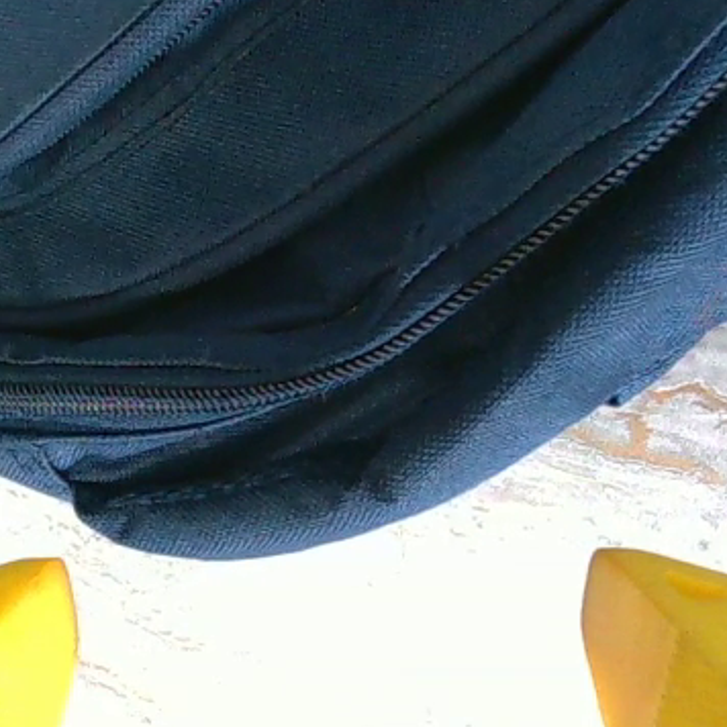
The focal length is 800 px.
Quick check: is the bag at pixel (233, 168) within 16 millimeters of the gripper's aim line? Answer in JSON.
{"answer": false}

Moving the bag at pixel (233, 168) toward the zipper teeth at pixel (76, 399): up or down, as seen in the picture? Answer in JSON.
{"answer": "down"}

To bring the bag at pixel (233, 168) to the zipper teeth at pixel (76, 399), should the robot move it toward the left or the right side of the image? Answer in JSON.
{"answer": "left"}

